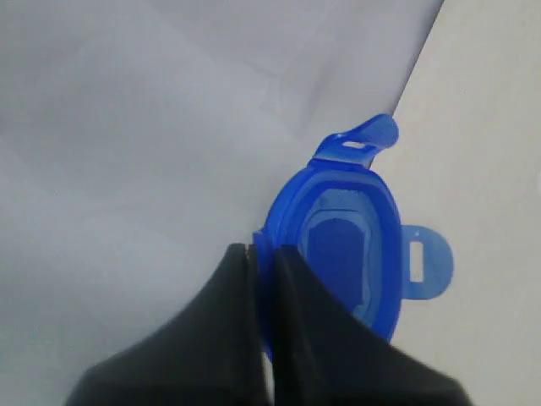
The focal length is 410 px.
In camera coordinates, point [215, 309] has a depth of 3.1 in.
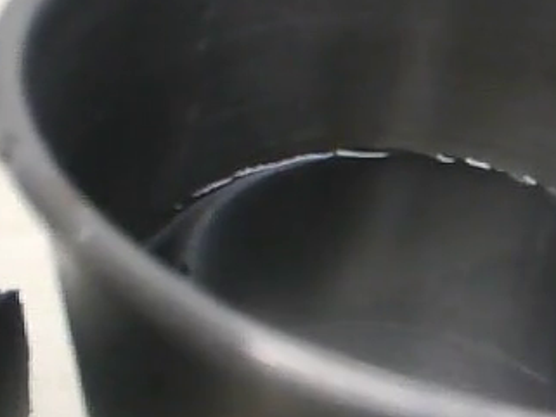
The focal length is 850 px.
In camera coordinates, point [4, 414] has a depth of 4.7 in.
